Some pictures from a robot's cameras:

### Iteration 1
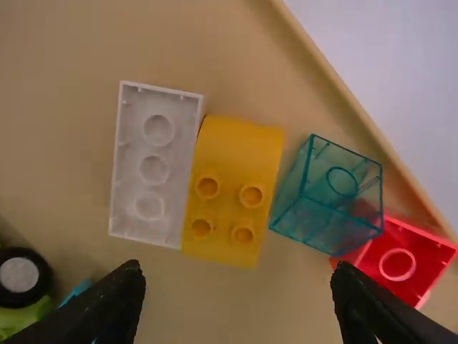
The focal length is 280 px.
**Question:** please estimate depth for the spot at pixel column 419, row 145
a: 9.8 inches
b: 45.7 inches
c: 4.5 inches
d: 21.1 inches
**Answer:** c

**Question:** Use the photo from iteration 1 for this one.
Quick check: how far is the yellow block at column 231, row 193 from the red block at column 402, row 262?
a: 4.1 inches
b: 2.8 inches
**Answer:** b

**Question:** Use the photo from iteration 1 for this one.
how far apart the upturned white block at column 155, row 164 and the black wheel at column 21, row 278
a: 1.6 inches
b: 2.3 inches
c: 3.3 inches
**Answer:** c


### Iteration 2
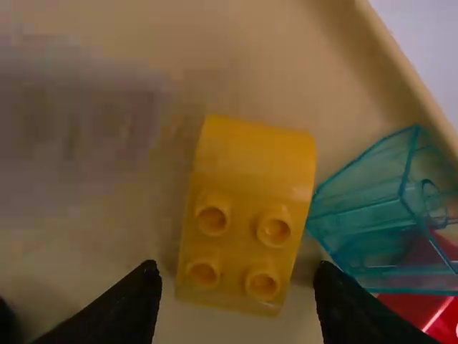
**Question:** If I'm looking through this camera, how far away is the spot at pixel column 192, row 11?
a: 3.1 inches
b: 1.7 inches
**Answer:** a

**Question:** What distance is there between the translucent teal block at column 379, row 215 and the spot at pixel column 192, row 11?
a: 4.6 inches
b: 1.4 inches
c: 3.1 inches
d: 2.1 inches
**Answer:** c

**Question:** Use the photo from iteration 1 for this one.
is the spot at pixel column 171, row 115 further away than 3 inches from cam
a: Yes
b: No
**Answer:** a

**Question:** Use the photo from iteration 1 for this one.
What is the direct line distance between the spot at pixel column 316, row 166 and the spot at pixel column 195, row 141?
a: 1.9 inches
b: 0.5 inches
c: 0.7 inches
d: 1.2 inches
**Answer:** a

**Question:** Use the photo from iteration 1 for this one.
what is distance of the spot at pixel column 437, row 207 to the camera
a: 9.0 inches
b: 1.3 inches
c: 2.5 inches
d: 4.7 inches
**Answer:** d

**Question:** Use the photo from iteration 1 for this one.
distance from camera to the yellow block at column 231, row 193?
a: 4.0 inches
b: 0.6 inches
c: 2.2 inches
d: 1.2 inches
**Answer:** a

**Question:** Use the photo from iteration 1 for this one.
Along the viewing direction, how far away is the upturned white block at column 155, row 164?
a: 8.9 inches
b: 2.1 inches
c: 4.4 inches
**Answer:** c

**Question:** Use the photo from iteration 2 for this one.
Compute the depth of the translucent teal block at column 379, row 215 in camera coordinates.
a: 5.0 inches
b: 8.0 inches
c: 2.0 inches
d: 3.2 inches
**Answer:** d

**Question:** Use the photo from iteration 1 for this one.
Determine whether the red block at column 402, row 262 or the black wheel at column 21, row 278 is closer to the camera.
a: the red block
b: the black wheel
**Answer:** a

